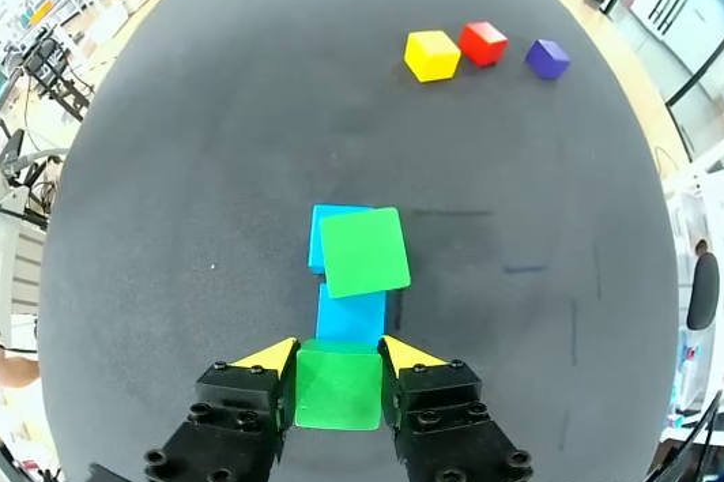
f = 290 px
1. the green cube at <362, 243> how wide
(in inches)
1.1 inches
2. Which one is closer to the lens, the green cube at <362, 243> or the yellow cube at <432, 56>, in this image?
The green cube
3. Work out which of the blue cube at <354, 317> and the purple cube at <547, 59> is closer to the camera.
The blue cube
